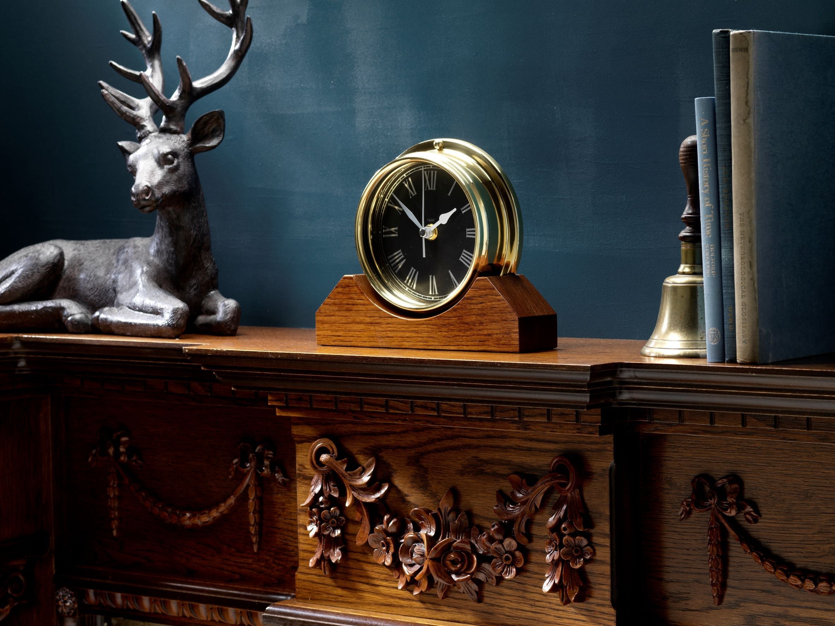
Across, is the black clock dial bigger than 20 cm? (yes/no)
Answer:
No
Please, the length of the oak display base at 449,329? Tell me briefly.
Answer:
close to 18.0 cm
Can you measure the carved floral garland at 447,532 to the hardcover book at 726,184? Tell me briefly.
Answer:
~33.1 cm
